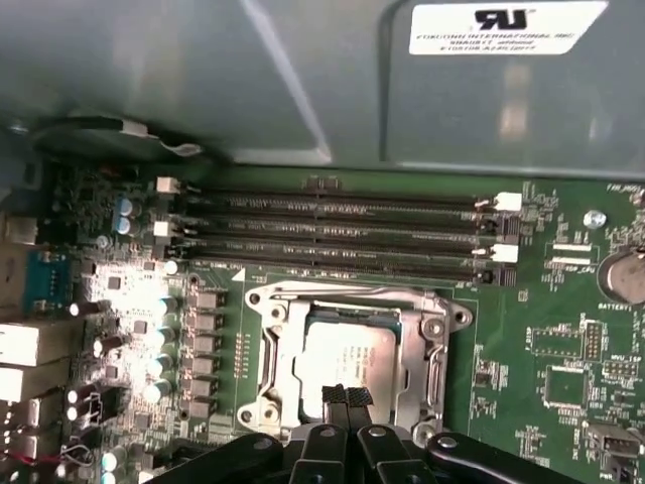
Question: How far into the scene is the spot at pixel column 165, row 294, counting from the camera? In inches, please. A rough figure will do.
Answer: Approximately 8 in

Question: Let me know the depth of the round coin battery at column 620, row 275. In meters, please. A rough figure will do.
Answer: Approximately 0.16 m

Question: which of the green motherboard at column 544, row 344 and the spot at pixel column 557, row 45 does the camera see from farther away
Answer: The green motherboard at column 544, row 344

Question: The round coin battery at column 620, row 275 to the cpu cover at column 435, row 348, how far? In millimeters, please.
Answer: Approximately 80 mm

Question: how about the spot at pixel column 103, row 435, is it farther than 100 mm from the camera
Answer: Yep

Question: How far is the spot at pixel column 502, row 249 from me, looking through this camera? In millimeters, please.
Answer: Approximately 157 mm

